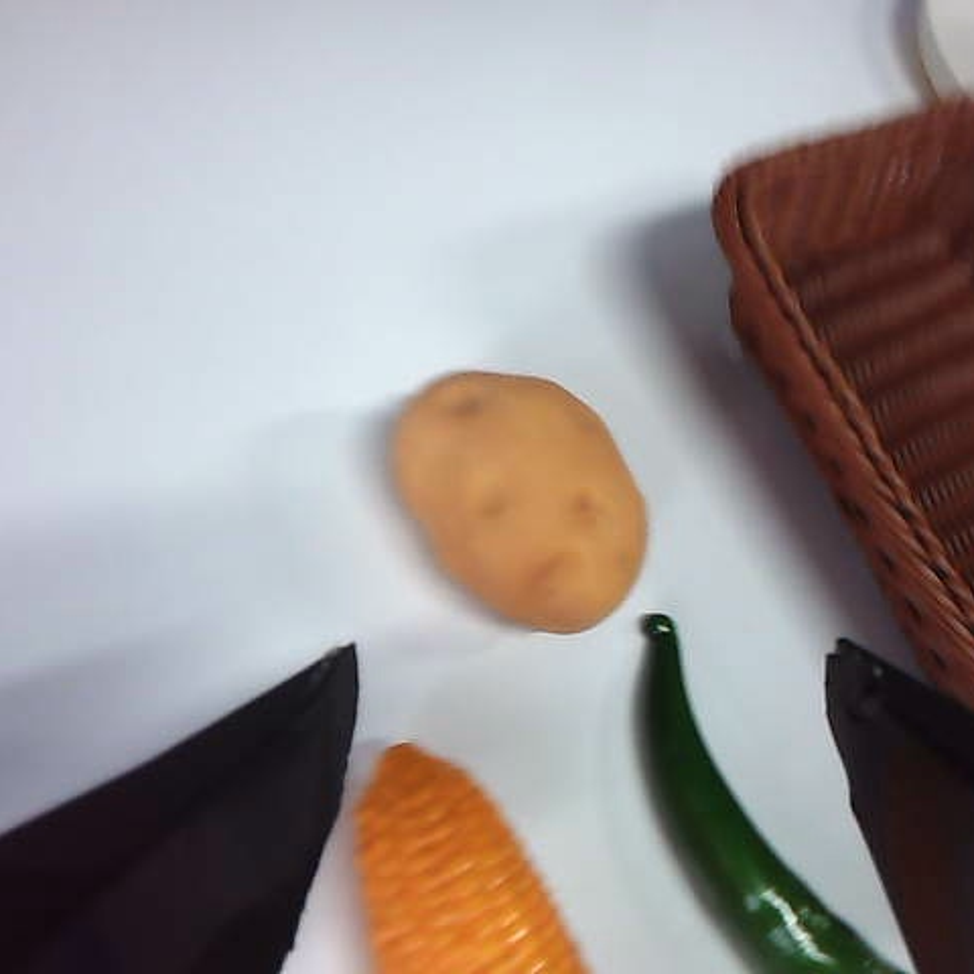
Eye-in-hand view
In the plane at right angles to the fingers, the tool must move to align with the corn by 1 in left and 4 in down.
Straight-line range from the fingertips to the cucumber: 7 in.
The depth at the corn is 9 in.
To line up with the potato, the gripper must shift left.
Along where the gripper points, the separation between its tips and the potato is 5 in.
